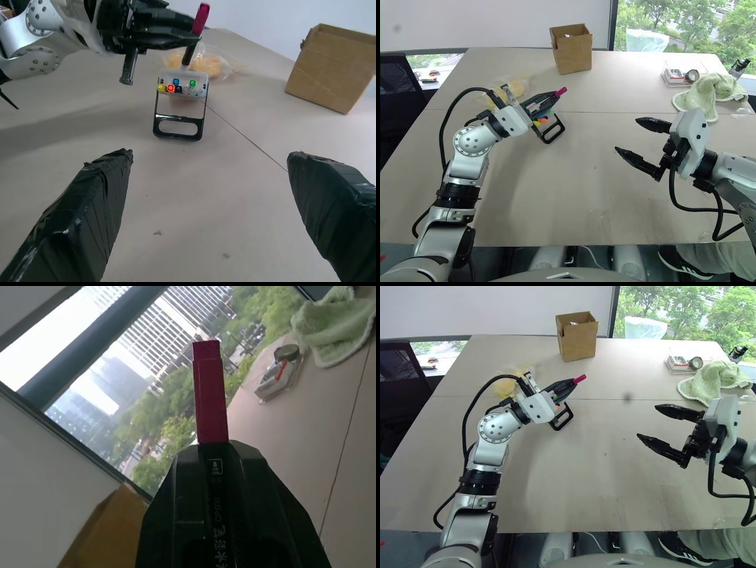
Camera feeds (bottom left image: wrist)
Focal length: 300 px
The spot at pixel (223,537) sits 0.075 m from the camera.
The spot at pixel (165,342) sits 1.120 m from the camera.
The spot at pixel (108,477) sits 0.766 m from the camera.
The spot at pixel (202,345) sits 0.101 m from the camera.
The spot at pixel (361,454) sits 0.252 m from the camera.
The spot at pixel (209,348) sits 0.100 m from the camera.
